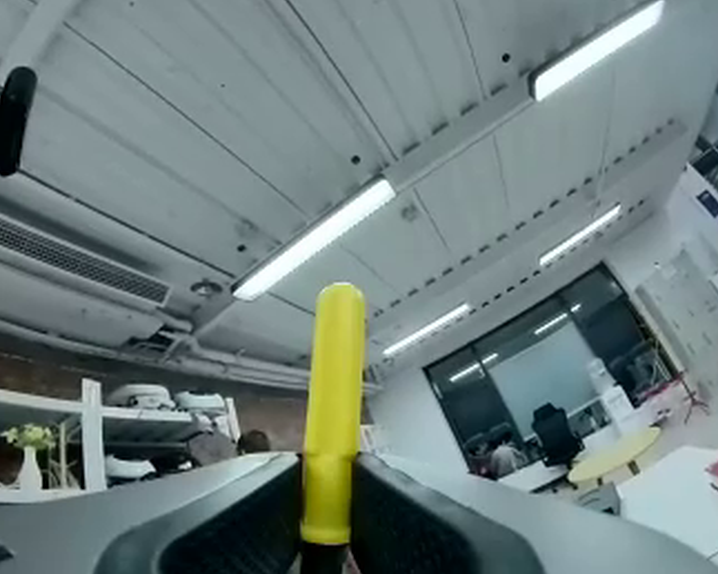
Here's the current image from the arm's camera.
The 3D distance between the point at column 547, row 421 and the point at column 507, row 196 comes to 3.21 metres.
Between the point at column 23, row 236 and the point at column 250, row 230, the nearer to the camera turns out to be the point at column 23, row 236.
The range from the camera to the point at column 205, row 426 is 1.87 metres.
The depth of the point at column 323, row 38 is 1.44 metres.
From the lens, the point at column 507, row 196 is about 3.16 metres away.
The camera is separated from the point at column 547, row 421 by 4.29 metres.
In camera coordinates, the point at column 416, row 94 has a depth of 1.90 metres.
The 3D distance between the point at column 323, row 38 and the point at column 23, row 236 comes to 1.89 metres.
